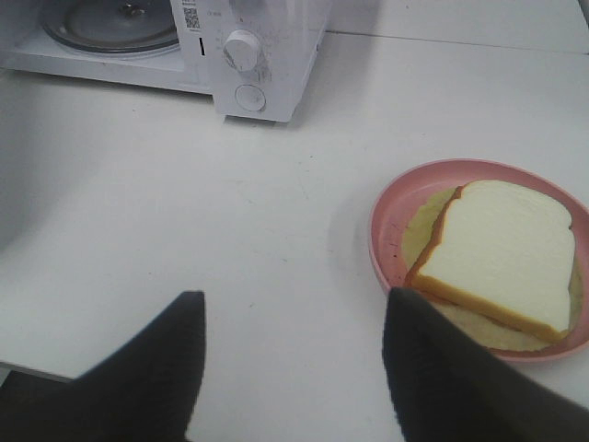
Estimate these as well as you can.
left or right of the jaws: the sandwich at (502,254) Right
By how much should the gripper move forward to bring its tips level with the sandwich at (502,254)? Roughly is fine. 0.23 metres
